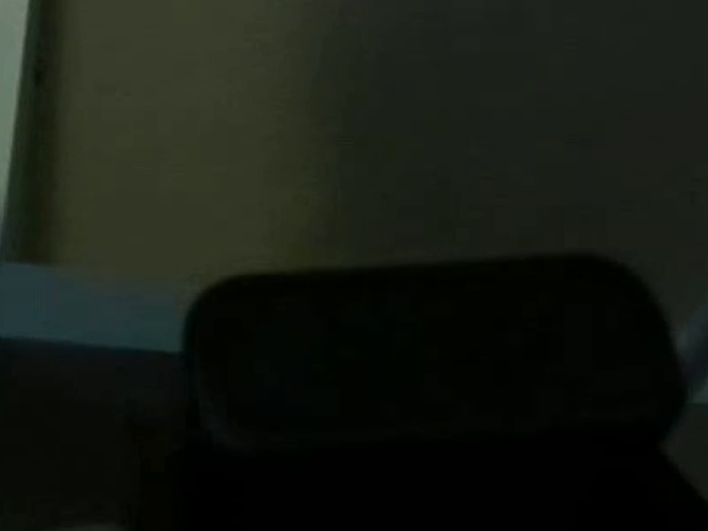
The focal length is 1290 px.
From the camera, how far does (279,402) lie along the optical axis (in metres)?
0.129

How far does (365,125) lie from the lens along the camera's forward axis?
0.454 metres

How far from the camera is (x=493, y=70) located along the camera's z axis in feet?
1.425

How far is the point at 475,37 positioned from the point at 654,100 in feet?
0.236

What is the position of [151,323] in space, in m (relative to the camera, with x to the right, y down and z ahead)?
(-0.030, 0.009, 0.190)

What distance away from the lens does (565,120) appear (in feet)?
1.506

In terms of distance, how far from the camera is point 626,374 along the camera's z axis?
0.139 m

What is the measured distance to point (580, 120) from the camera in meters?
0.460

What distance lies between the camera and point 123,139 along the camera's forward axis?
0.453m

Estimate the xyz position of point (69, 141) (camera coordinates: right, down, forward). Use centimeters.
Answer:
(-10.2, -4.5, 45.1)

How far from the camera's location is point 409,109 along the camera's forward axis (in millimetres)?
448

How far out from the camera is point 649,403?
0.452 ft

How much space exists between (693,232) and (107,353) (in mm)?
375

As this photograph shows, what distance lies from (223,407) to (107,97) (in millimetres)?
319

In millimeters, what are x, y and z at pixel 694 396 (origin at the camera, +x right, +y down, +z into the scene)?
(52, 21, 210)

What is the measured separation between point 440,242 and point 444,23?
0.415 ft
